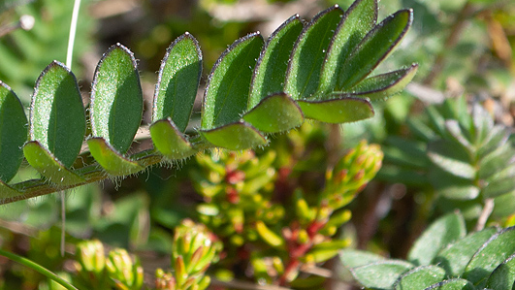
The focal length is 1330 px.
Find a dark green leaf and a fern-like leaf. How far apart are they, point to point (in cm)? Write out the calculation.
Dark green leaf: pixel (116, 99), depth ≈ 20.4 cm
Fern-like leaf: pixel (116, 109), depth ≈ 20.3 cm
Offset across the image ≈ 0.1 cm
Depth offset = 20.4 − 20.3 = 0.1 cm
Distance = √(offset across the image² + depth offset²) = √(0.1² + 0.1²) = 0.1 cm
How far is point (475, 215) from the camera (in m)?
0.24
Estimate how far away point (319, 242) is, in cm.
23.9
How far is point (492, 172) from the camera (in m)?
0.23
